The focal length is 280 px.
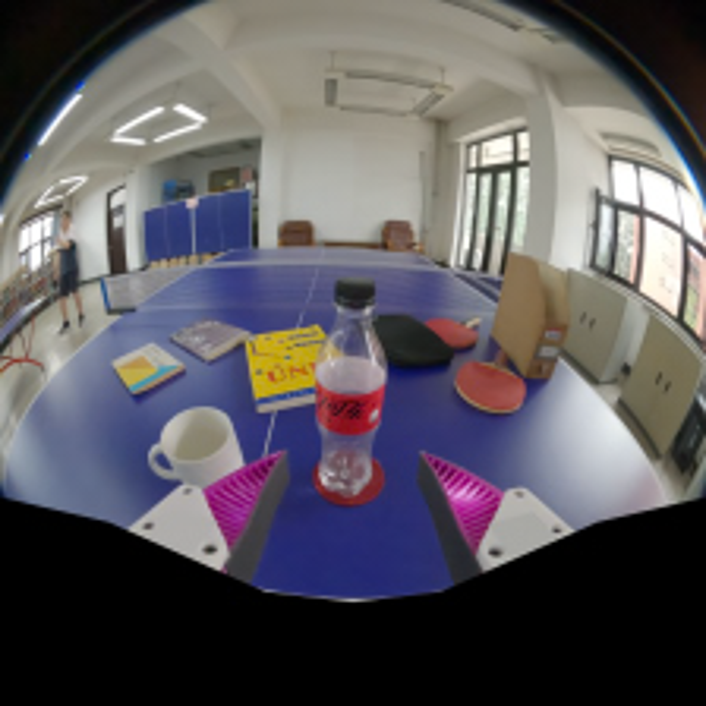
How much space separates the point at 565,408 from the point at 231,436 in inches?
24.04

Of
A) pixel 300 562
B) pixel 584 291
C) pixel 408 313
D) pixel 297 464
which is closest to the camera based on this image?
pixel 300 562

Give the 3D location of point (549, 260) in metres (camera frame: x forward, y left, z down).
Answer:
(2.207, -2.053, -0.962)

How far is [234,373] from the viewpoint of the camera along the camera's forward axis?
518 millimetres

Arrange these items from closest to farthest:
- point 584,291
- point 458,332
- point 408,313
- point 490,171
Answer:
point 458,332, point 408,313, point 584,291, point 490,171

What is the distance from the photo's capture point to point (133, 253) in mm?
5258

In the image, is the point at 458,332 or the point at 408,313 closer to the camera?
the point at 458,332

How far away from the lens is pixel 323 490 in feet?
0.995

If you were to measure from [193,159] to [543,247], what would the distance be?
9021mm

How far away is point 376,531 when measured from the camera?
25.8 cm

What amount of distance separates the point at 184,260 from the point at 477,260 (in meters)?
6.576

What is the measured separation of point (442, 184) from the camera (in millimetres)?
5254

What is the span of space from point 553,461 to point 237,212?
21.290 feet

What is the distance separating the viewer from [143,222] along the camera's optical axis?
5.147m

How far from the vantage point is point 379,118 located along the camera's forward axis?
444.1 cm

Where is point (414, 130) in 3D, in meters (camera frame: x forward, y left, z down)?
(4.642, -1.399, -5.077)

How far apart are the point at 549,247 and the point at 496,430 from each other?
281.0 centimetres

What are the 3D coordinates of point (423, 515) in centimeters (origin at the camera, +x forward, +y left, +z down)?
(27.6, -8.3, 19.2)

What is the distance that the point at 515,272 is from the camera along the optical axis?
608mm

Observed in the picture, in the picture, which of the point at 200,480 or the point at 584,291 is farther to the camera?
the point at 584,291

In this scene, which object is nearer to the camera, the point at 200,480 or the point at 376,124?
the point at 200,480

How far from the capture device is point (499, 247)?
3.996 metres

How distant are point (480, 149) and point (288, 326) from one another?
5710 millimetres
